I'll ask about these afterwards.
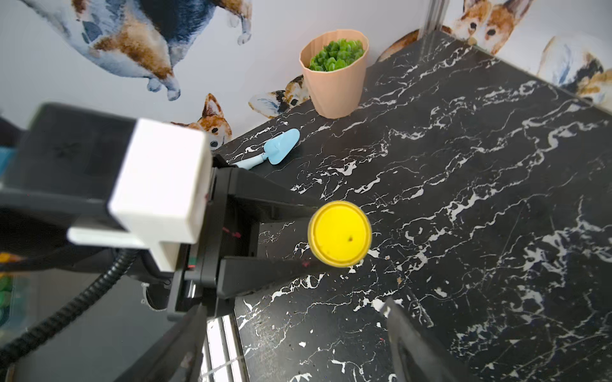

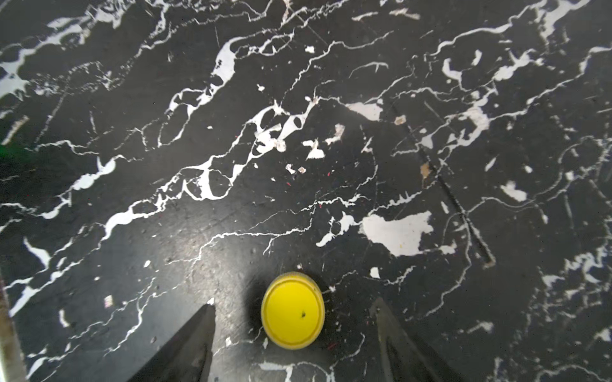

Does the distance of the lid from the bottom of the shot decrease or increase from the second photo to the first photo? increase
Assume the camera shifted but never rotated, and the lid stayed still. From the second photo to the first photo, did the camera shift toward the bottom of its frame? yes
